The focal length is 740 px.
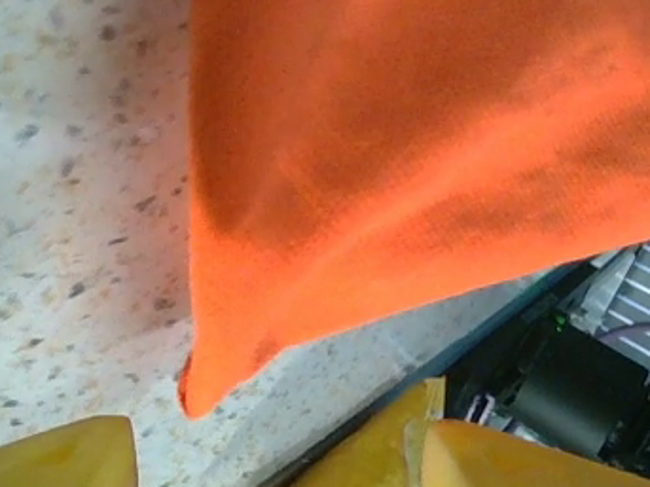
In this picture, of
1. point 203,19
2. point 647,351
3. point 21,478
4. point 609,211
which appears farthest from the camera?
point 647,351

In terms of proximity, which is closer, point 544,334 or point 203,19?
point 203,19

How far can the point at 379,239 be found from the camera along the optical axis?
145mm

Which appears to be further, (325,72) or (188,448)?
(188,448)

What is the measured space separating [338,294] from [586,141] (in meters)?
0.068

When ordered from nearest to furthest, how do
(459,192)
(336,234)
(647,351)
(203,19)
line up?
1. (203,19)
2. (336,234)
3. (459,192)
4. (647,351)

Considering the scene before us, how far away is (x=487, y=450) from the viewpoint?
0.083m

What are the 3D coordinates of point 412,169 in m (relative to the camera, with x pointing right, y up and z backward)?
(0.015, 0.013, -0.132)

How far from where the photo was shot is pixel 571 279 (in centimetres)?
47.0

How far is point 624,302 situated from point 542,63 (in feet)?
2.079

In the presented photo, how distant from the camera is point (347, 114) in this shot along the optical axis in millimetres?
124

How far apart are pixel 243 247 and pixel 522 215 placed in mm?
74

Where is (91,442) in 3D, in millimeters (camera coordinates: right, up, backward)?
(-26, -22, -81)

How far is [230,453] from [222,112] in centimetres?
12.0

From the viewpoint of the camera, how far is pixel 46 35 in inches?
3.53

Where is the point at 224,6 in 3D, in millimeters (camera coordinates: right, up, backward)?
(-15, 34, -105)

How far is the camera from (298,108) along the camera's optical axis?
119mm

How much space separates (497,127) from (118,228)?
74 millimetres

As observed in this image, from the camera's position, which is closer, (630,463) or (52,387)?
(52,387)

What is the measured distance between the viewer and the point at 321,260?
0.424 feet

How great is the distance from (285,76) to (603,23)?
0.257ft

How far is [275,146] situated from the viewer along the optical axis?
0.388 ft

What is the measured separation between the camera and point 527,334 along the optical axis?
0.412 m
